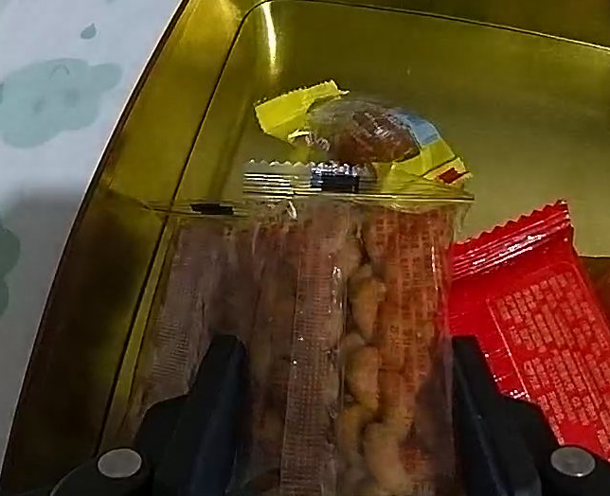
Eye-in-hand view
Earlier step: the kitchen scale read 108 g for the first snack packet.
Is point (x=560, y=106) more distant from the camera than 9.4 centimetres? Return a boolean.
True

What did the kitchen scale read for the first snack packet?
108 g

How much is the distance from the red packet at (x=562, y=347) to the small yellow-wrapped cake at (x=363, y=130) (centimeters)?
8.0 centimetres.

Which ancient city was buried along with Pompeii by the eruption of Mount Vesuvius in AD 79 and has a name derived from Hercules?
The city was Herculaneum.

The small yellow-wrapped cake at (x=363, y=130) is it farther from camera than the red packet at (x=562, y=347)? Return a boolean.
True

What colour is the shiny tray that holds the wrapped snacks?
The shiny tray is gold.

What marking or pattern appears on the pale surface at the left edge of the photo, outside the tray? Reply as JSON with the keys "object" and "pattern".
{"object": "pale surface", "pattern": "cloud-like shapes and a drop shape"}

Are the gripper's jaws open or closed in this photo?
The gripper's jaws are open.

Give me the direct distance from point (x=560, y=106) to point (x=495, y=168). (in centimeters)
3.9 centimetres.

